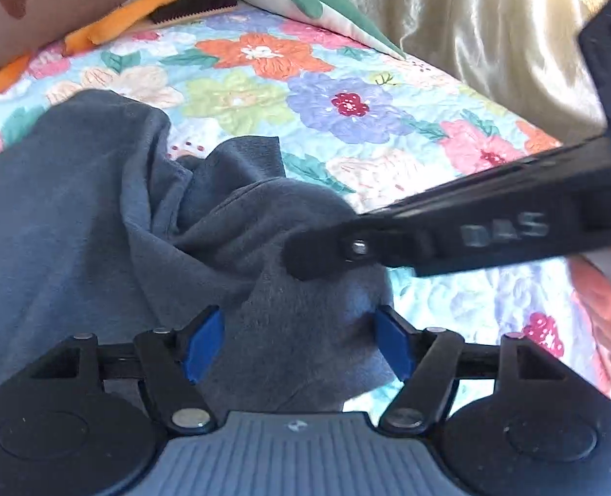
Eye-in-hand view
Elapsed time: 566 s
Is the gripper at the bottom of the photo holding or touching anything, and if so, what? It seems to be at the dark grey fabric
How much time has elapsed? 566 seconds
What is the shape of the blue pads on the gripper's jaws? They look roughly rectangular with rounded corners.
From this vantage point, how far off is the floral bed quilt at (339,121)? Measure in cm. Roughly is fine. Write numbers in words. Forty centimetres.
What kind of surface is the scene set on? It is a light blue fabric surface covered with colourful flowers, like a bedspread.
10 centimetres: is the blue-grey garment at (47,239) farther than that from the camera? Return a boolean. True
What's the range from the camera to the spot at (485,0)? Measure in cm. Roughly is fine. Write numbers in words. Fifty-eight centimetres.
